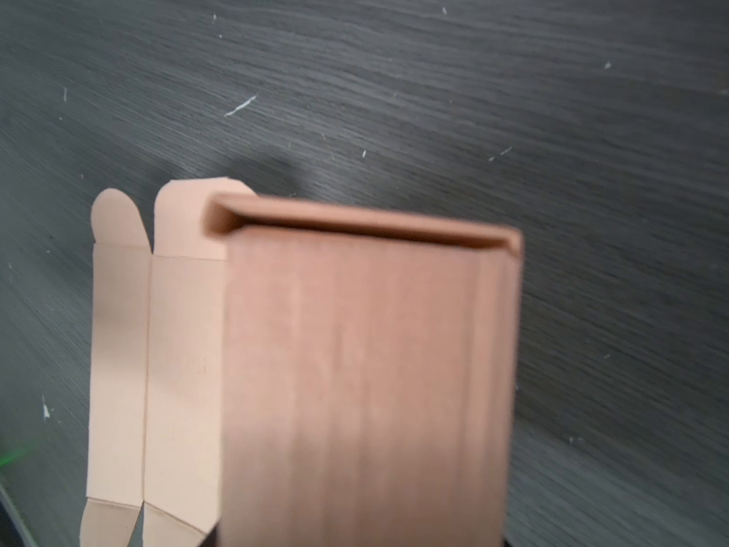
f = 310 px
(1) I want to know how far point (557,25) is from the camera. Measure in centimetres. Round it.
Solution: approx. 12 centimetres
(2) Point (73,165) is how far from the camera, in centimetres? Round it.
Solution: approx. 23 centimetres
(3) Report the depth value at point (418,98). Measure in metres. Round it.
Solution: approx. 0.14 metres
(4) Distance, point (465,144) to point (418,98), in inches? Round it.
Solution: approx. 1 inch
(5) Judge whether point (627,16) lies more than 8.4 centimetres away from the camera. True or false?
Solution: true
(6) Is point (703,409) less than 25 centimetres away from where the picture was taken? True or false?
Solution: true
